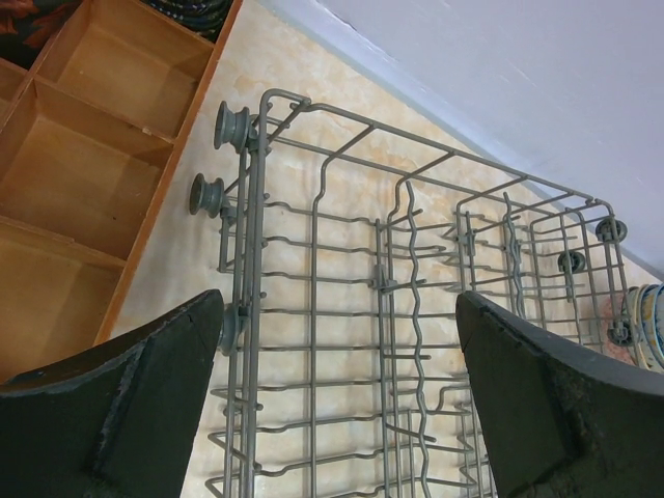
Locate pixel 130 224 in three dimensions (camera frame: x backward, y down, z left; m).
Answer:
(-0.280, -0.017, 0.144)

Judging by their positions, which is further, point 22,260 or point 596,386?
point 22,260

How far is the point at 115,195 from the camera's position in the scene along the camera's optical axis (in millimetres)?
279

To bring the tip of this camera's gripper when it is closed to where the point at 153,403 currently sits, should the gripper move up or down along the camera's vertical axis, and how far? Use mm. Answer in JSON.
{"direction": "down", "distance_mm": 18}

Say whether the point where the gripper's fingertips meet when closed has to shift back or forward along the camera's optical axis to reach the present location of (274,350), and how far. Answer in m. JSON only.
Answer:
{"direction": "forward", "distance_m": 0.167}

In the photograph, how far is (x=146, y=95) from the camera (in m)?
0.304

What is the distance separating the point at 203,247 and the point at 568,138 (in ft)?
1.534

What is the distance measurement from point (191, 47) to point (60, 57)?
8.4cm

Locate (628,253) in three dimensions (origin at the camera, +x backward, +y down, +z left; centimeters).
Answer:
(-70.7, 0.7, -51.4)

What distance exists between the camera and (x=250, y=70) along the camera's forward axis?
36.1 cm

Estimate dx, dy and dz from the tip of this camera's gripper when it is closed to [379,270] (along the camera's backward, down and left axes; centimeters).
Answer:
(-23.3, 0.0, -3.9)

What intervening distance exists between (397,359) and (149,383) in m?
0.310

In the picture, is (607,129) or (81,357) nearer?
(81,357)

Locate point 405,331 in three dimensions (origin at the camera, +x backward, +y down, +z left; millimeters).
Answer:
(-391, 79, -66)

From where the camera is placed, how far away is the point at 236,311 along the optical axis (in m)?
0.221

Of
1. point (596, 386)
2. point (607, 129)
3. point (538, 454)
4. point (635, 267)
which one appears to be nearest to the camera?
point (596, 386)

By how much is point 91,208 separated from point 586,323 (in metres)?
0.603

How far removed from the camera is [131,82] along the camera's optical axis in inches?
11.80

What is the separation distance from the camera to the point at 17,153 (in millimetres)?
251

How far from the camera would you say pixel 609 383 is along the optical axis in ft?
0.217

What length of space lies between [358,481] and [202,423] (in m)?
0.143

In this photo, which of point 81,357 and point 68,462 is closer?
point 68,462

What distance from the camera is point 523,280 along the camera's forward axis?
50.4 cm

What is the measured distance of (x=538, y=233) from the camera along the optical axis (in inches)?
21.39

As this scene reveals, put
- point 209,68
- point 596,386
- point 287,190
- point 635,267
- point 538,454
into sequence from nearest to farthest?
point 596,386 < point 538,454 < point 209,68 < point 287,190 < point 635,267

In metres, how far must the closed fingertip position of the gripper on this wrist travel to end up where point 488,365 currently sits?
0.056

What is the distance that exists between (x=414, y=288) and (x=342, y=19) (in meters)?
0.291
